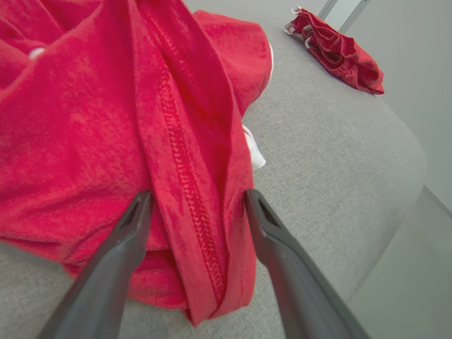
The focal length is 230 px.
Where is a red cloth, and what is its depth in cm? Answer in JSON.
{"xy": [345, 60], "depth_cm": 34.8}
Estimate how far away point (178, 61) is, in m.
0.10
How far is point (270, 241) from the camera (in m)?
0.07
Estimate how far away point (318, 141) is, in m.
0.24
